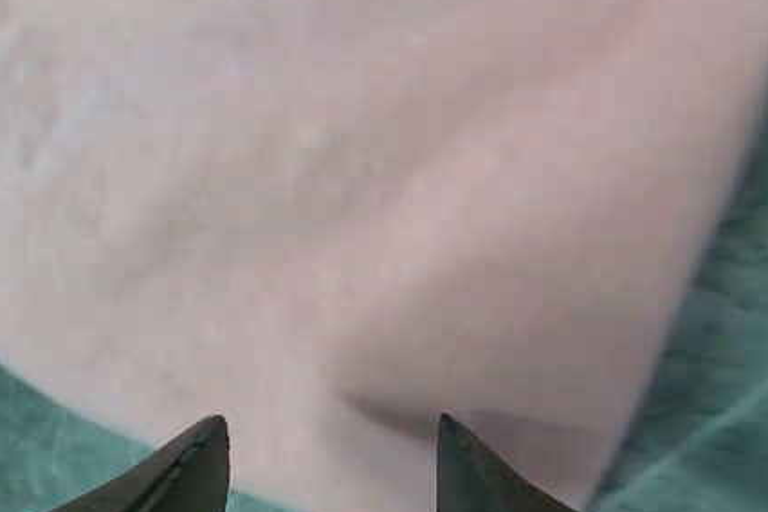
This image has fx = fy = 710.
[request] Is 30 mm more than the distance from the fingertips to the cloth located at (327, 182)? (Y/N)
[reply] N
